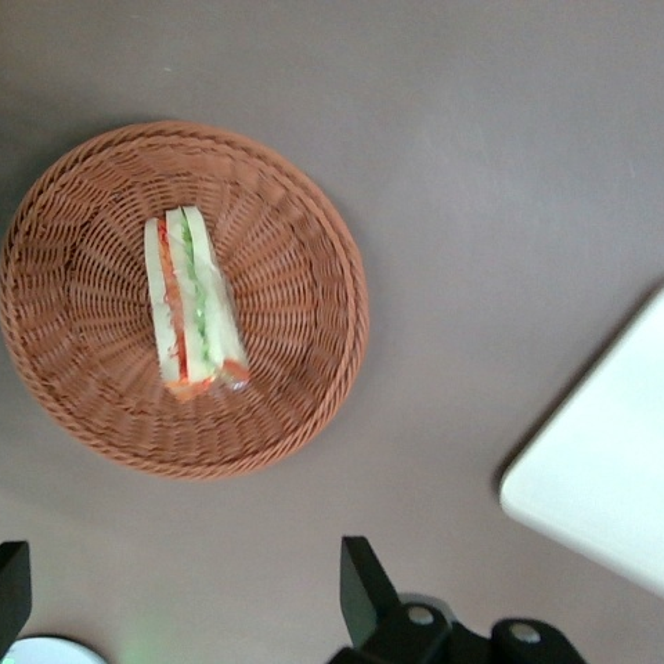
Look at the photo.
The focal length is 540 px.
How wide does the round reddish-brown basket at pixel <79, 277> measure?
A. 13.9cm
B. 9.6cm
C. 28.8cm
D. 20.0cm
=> C.
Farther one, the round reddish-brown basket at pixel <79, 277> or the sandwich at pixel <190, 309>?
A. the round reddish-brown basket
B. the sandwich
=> A.
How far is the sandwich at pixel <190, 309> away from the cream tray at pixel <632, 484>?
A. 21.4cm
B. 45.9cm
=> B.
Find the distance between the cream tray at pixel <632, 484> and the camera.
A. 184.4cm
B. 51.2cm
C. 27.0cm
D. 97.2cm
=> B.
